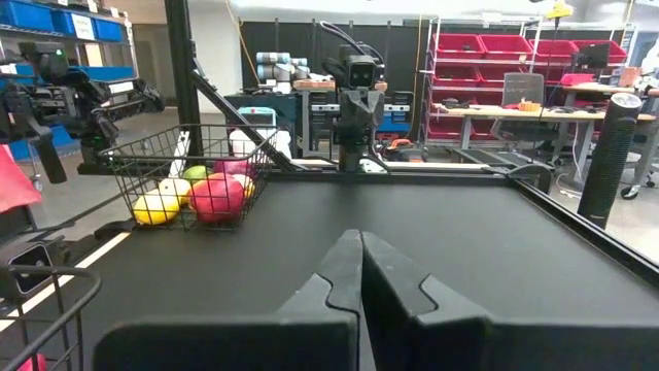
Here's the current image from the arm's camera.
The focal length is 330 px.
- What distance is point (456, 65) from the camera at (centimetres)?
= 417
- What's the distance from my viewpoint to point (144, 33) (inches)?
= 164
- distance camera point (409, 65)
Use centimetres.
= 428
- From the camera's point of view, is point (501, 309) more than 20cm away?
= Yes.
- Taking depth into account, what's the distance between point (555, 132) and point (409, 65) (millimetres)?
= 1870
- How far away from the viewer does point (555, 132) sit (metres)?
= 3.52
